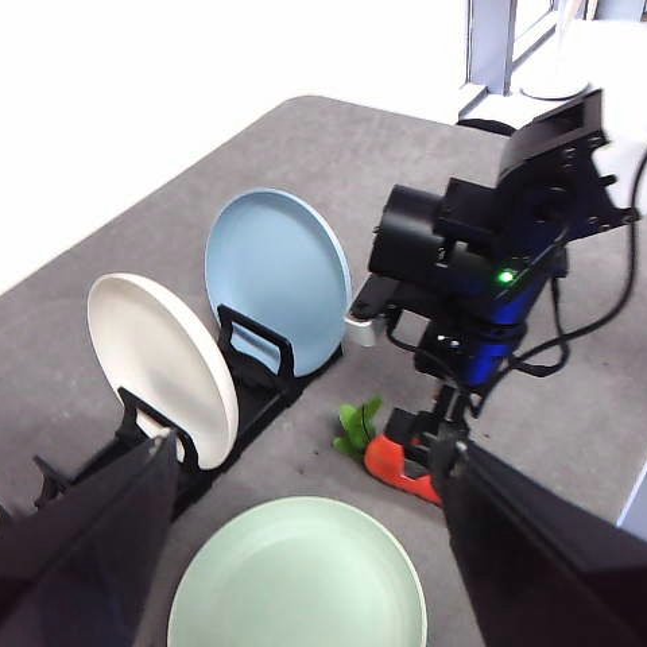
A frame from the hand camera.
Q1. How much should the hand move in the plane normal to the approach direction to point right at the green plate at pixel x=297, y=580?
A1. left 0.3 in, down 12.3 in

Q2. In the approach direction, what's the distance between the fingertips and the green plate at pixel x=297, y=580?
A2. 11.6 in

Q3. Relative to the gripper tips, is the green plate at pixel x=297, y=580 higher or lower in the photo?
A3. lower

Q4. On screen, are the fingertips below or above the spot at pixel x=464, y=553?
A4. above

